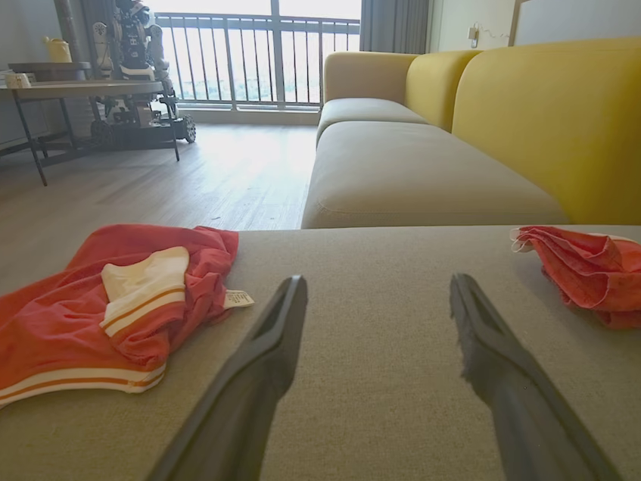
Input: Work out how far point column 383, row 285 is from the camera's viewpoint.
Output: Approximately 15.3 in.
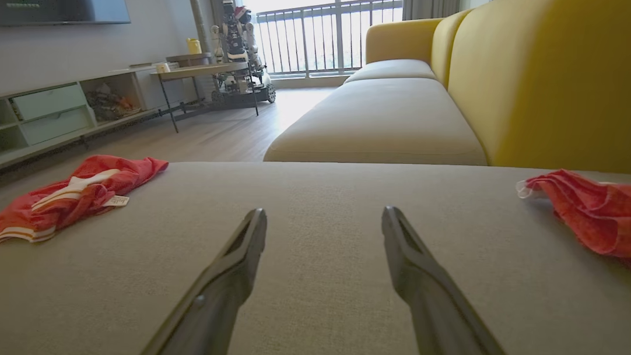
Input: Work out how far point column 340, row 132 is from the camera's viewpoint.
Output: Approximately 31.2 in.
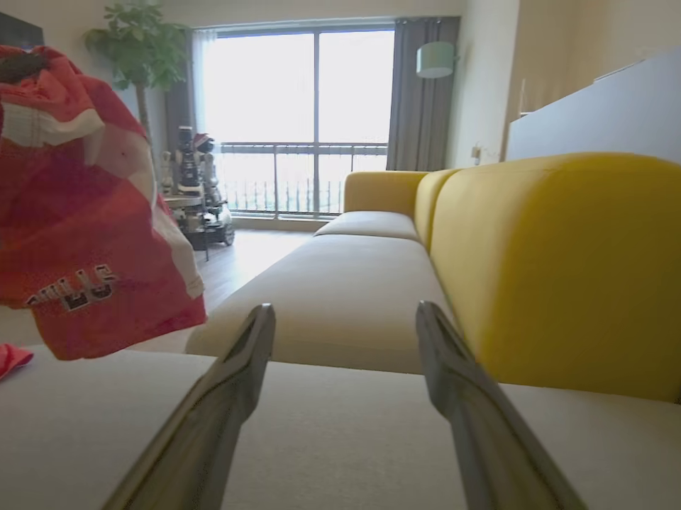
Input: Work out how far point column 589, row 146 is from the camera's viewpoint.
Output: Approximately 35.6 in.
